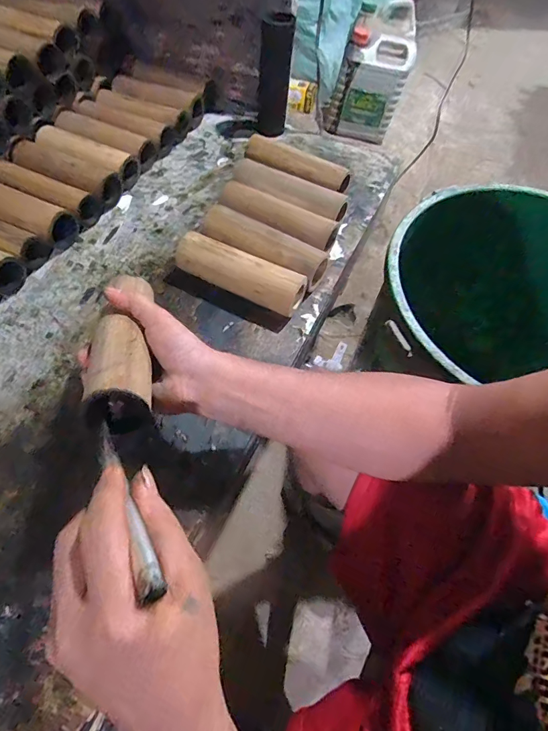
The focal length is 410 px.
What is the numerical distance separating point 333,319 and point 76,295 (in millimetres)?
779

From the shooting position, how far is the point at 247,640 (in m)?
0.788

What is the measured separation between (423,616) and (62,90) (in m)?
0.925

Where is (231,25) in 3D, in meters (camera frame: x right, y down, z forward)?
(-0.073, -0.570, 0.684)

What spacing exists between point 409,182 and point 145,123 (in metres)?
0.853

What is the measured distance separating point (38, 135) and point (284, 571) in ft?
3.123

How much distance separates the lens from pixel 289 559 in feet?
2.961

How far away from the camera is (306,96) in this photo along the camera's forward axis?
3.906 feet

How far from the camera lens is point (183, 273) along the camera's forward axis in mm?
563

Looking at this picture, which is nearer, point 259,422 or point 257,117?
point 259,422

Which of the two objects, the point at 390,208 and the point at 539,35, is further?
the point at 539,35

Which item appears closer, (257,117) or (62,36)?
(62,36)

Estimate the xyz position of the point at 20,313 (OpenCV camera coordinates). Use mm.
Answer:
(-336, -68, 523)

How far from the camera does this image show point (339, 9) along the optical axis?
3.708ft

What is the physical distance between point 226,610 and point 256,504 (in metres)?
0.214

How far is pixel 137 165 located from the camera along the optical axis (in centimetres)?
67.6

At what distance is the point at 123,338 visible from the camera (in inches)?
13.80

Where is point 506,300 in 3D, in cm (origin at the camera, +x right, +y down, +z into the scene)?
(47.8, -13.5, 88.4)

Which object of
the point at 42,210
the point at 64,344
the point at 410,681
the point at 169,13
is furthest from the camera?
the point at 169,13

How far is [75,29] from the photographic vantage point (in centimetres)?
65.6

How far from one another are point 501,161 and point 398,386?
1.273 m

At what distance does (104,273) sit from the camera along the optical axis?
1.881 ft

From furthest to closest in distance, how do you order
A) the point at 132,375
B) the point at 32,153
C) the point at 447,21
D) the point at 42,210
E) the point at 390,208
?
the point at 447,21
the point at 390,208
the point at 32,153
the point at 42,210
the point at 132,375
